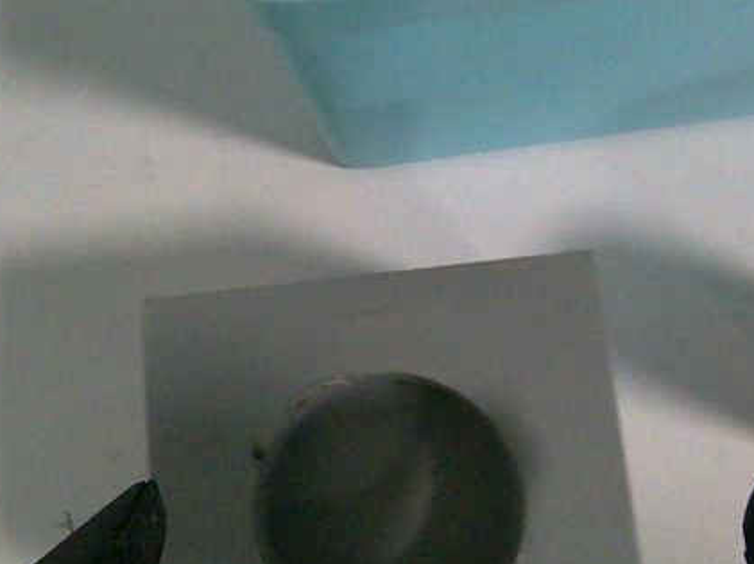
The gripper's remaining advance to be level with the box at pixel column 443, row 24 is 7.2 centimeters.
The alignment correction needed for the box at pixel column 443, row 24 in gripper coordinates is 0.5 centimeters right and 5.3 centimeters up.
